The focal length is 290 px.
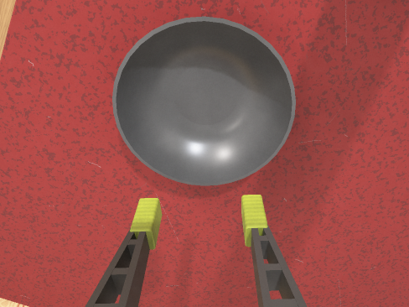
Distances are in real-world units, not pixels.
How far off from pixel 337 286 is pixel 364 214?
0.147m

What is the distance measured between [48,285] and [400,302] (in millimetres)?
542

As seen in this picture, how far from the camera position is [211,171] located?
28.9 centimetres

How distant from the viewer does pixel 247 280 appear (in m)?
0.435

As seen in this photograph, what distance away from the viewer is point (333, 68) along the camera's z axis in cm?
26.2

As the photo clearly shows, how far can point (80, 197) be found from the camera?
356 millimetres

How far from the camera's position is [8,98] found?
28.9 cm

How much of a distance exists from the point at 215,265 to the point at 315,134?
0.773 feet

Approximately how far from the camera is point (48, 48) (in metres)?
0.262

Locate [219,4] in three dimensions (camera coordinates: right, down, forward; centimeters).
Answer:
(1.2, -12.2, 23.7)

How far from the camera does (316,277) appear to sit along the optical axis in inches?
16.78

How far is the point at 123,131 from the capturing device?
9.99 inches

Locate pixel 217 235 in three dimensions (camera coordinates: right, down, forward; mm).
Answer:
(17, 108, 385)

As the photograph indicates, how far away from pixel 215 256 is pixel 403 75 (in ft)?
1.015

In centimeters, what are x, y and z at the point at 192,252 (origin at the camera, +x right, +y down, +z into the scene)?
(-1.6, 13.6, 40.5)

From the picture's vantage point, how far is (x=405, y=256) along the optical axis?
0.397m
